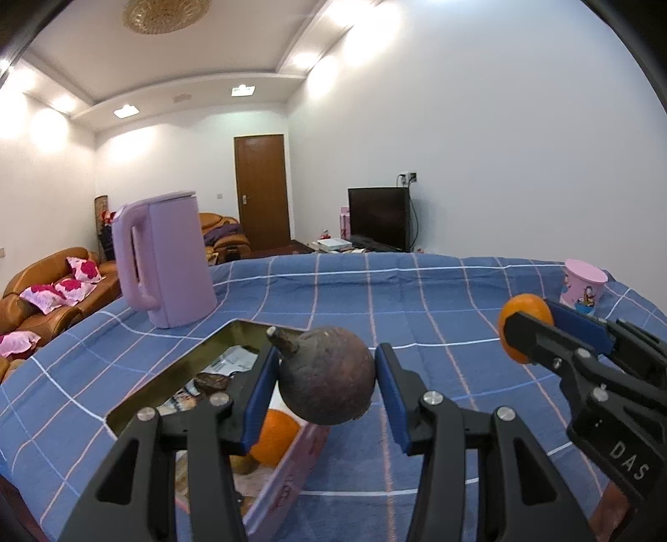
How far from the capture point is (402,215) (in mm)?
1615

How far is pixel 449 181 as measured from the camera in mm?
1320

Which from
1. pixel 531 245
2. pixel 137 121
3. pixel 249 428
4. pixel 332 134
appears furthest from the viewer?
pixel 137 121

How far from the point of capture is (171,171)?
334.3cm

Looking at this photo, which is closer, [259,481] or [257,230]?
[259,481]

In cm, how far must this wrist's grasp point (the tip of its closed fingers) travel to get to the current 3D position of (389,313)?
26.6

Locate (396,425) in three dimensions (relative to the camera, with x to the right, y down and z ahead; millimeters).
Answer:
(24, 48, 76)

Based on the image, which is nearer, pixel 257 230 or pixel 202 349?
pixel 202 349

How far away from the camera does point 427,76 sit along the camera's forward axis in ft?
3.739

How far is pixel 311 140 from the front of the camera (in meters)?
3.095

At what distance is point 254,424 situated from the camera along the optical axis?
74 mm

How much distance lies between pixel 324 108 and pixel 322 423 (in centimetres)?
329.2

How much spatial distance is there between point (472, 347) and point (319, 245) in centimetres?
215.7

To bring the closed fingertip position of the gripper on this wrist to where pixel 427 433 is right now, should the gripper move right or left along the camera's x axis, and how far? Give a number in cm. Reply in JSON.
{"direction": "right", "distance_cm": 3.1}

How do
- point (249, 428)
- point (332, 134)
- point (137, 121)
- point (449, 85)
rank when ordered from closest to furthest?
point (249, 428) < point (449, 85) < point (332, 134) < point (137, 121)

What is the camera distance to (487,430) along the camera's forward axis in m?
0.060

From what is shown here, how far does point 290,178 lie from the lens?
424.7cm

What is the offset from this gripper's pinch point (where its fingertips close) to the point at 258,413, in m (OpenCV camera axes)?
(-0.024, 0.011, -0.051)

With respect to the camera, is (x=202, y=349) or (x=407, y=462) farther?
(x=202, y=349)

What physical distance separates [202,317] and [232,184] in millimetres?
4133

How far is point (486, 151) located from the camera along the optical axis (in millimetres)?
1004

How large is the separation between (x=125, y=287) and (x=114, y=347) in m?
0.106

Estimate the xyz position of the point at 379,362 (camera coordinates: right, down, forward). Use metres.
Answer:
(0.024, 0.034, 0.107)

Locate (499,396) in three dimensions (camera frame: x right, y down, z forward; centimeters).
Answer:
(17.1, 11.0, 19.1)

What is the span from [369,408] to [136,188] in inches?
182.76

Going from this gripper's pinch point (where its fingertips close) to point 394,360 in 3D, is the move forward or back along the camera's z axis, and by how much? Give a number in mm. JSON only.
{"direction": "back", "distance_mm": 29}

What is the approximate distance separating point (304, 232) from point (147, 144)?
126.06 inches
